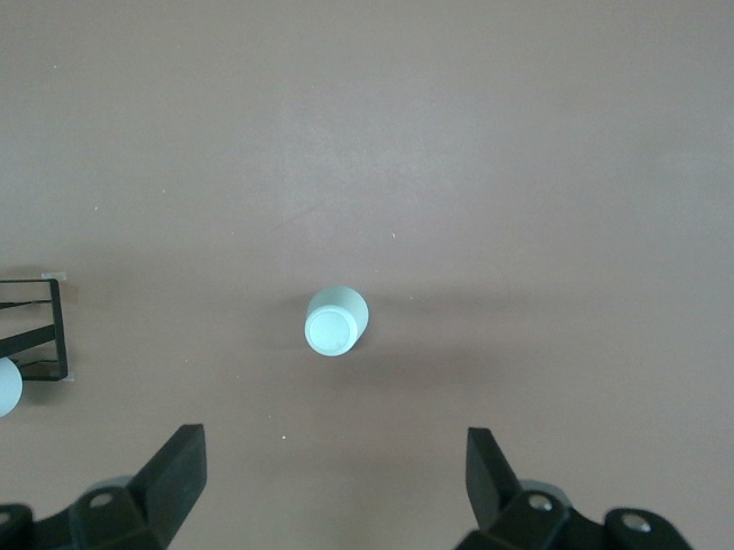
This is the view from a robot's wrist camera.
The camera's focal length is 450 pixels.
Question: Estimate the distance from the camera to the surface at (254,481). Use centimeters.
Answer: 58.5 cm

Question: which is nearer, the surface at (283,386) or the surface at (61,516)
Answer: the surface at (61,516)

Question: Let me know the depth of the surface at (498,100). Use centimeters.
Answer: 51.5 cm

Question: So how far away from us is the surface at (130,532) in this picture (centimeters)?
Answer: 9.6 cm

